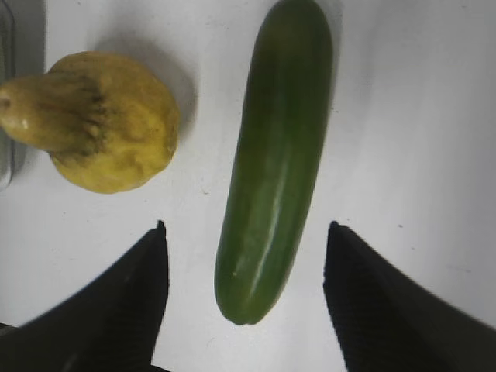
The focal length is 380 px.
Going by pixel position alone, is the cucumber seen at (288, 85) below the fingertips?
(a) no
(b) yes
a
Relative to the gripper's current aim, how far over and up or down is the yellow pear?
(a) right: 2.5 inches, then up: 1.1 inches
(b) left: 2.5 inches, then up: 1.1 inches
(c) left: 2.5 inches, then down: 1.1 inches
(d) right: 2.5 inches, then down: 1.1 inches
b
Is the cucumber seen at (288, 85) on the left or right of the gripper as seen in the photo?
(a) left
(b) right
b
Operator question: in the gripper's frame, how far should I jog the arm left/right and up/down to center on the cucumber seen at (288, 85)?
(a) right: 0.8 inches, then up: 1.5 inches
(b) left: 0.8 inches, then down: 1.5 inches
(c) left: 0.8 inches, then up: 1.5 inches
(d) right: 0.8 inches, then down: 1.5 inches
a
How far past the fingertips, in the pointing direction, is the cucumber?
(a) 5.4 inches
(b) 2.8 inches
b
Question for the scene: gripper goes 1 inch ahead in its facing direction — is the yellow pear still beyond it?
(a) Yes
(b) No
a
